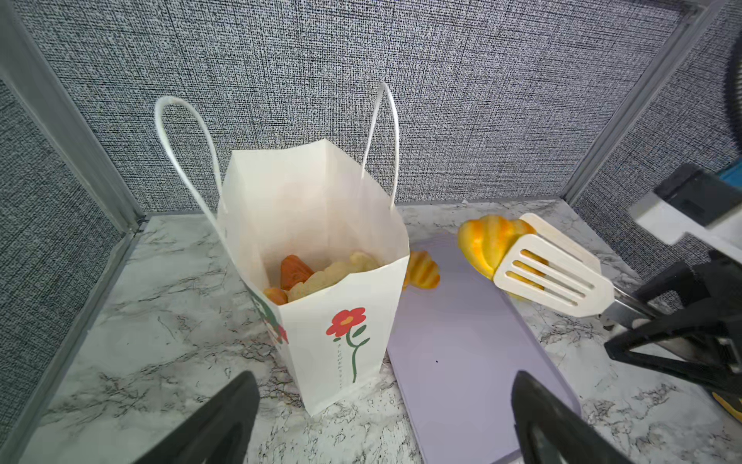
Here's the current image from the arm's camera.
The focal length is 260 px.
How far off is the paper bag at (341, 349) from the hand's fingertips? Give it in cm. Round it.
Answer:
18 cm
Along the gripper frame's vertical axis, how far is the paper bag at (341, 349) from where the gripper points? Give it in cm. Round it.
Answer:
down 12 cm
